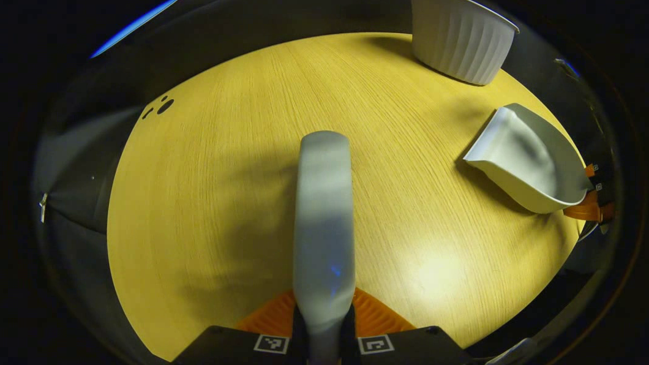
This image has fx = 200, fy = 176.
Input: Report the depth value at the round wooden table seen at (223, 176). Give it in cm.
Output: about 20.2 cm
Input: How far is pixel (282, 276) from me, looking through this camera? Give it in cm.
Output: about 15.3 cm
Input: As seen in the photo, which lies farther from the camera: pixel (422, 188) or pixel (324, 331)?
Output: pixel (422, 188)
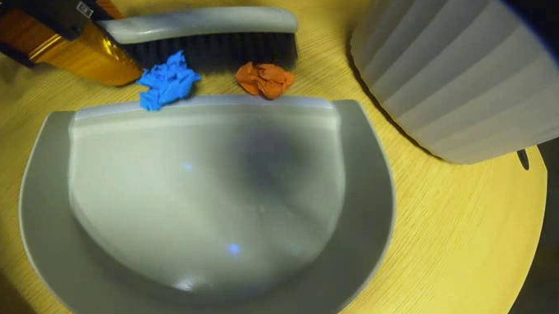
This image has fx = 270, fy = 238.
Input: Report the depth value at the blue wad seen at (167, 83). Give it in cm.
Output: about 15.9 cm
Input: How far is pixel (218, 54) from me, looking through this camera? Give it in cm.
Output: about 19.1 cm
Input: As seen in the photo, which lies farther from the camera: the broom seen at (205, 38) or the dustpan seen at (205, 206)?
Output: the broom
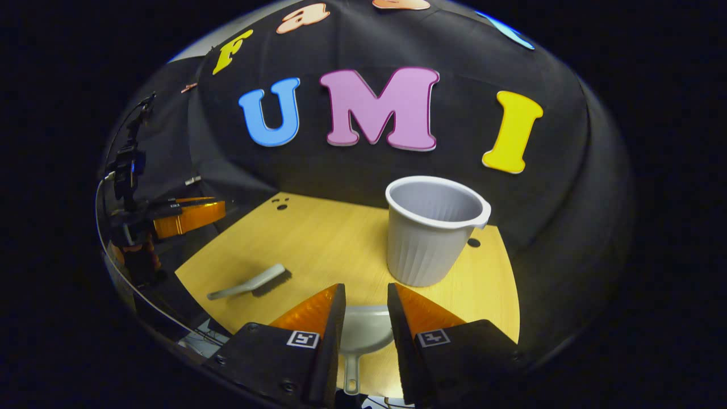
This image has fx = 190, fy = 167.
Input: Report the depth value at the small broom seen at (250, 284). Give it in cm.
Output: about 33.8 cm
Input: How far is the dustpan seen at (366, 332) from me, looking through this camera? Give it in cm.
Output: about 29.8 cm
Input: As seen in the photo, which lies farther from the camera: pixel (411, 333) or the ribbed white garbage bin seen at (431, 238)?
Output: the ribbed white garbage bin seen at (431, 238)
